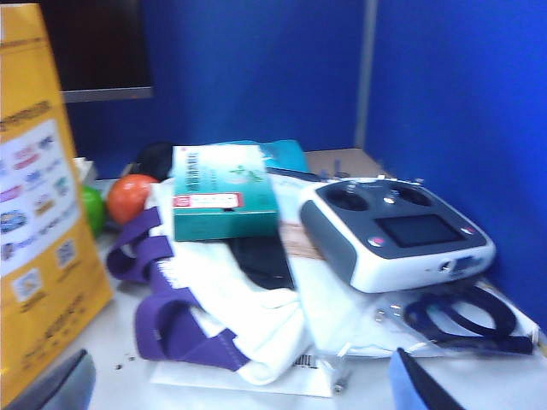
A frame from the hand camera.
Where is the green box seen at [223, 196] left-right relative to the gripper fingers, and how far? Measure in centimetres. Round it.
5 left

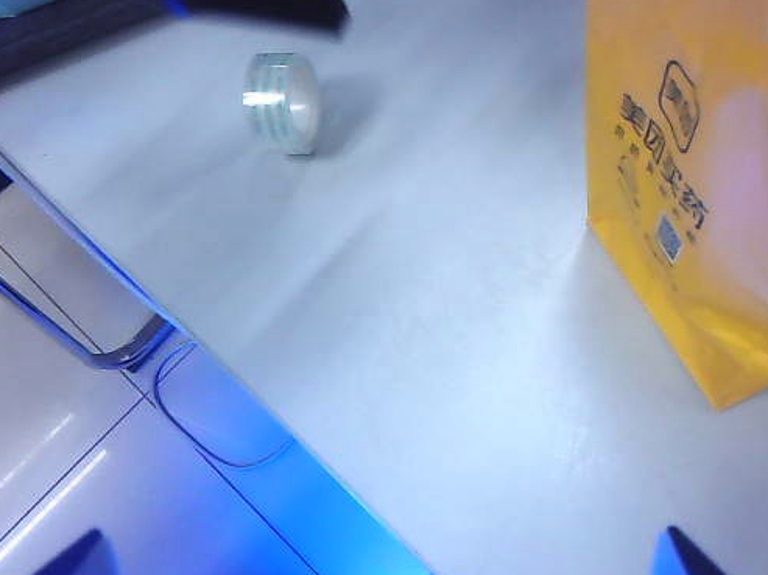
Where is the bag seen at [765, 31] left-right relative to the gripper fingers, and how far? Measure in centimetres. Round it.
7 right

